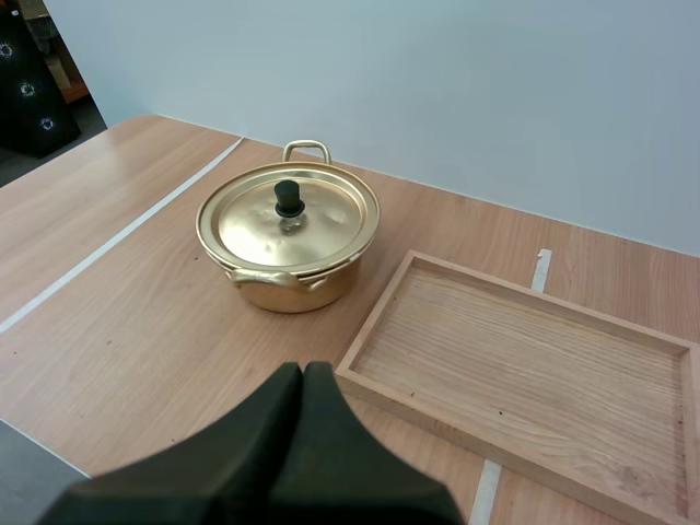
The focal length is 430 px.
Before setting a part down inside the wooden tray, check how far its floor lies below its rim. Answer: about 0.6 in
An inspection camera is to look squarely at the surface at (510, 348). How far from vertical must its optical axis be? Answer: about 0 degrees
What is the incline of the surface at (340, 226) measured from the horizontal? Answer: about 7 degrees
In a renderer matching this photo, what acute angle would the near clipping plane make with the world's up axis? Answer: about 45 degrees
